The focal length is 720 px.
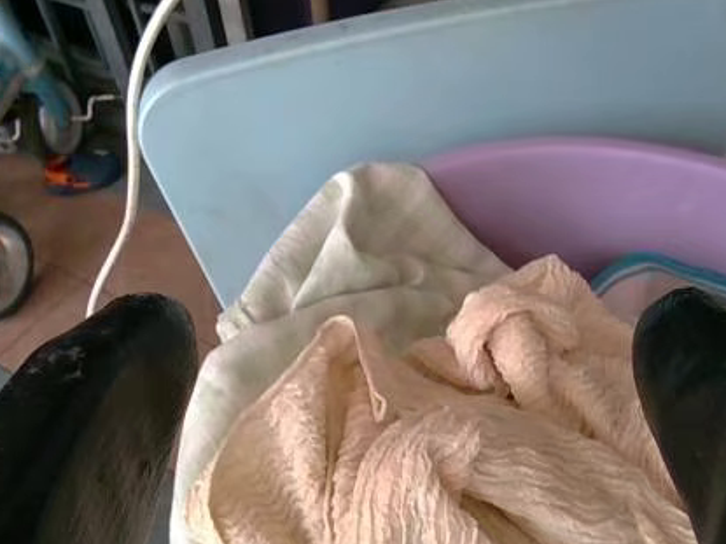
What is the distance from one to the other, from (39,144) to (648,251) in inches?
44.69

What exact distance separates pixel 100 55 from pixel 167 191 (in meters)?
0.978

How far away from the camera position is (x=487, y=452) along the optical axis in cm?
22.0

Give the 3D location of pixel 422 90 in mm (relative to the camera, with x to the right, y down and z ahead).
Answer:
(32, -100, 389)

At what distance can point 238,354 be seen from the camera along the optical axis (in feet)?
0.920

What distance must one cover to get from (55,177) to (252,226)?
0.940 m

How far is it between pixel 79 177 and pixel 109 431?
49.24 inches

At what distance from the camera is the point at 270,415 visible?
0.244m

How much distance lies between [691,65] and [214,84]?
0.275 meters

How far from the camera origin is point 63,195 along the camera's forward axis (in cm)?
123.0

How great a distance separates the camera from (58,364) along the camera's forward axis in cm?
7.3

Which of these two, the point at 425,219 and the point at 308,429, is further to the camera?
the point at 425,219

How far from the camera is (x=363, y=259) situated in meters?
0.321

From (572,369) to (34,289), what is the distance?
1009 millimetres

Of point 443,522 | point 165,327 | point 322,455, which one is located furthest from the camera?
point 322,455

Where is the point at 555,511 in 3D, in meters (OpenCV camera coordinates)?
(0.060, 0.075, 0.219)

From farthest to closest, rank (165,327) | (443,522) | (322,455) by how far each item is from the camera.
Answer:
(322,455), (443,522), (165,327)

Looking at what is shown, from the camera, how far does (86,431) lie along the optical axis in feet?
0.221

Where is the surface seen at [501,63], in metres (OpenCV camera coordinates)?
(0.076, -0.114, 0.390)

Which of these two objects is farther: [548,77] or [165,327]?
[548,77]

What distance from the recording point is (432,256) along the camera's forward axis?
0.375m

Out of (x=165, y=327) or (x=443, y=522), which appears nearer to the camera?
(x=165, y=327)

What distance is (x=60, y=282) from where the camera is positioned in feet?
3.598
